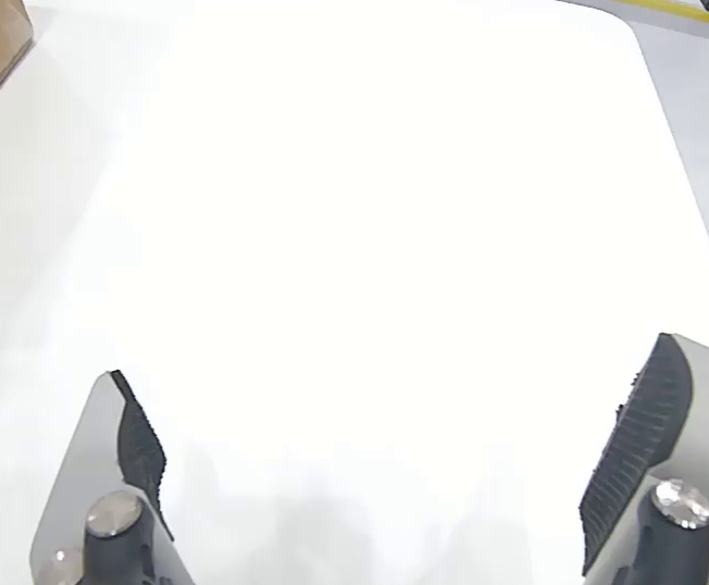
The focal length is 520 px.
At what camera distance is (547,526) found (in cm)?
18.2

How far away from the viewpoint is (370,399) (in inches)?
8.20

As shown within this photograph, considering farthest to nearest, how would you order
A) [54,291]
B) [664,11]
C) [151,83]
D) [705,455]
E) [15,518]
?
[664,11], [151,83], [54,291], [15,518], [705,455]

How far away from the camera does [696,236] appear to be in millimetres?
267

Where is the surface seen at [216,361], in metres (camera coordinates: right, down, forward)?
(-0.055, 0.030, 0.216)

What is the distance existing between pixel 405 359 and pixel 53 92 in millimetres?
245

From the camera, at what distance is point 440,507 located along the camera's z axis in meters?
0.186

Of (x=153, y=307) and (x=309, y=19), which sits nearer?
(x=153, y=307)

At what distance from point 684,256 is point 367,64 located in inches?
8.60

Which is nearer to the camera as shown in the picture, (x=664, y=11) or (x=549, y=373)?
(x=549, y=373)

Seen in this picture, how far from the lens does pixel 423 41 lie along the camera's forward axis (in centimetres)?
35.5

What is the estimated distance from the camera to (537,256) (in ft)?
0.831

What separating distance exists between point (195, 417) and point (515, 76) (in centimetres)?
28.4

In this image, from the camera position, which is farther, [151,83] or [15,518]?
[151,83]

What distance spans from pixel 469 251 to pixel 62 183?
0.648 feet

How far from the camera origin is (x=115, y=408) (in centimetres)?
10.5

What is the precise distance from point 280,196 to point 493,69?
17.9 cm

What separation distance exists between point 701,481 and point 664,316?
0.191m

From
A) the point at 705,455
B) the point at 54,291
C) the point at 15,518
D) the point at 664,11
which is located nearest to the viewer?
the point at 705,455

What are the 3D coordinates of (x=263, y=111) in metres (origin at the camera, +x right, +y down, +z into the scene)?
(-0.051, -0.098, 0.303)

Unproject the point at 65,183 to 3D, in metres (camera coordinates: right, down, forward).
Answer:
(-0.138, -0.050, 0.266)

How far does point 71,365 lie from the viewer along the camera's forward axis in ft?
0.699

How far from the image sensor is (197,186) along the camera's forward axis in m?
0.268
